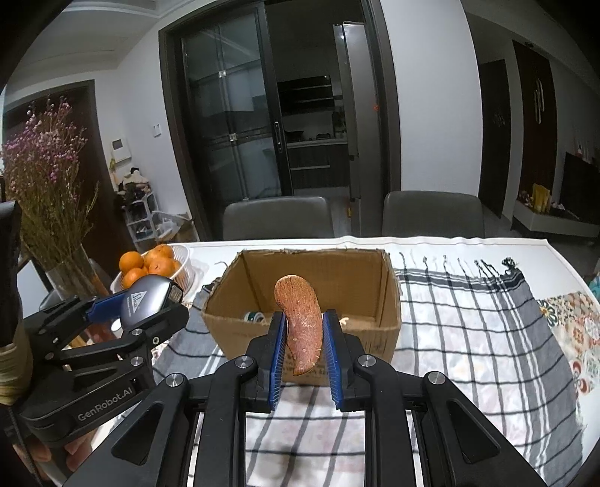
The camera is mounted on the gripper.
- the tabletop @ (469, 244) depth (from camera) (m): 0.561
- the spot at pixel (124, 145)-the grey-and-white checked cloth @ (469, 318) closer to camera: grey-and-white checked cloth @ (469, 318)
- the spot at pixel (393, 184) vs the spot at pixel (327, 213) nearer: spot at pixel (327, 213)
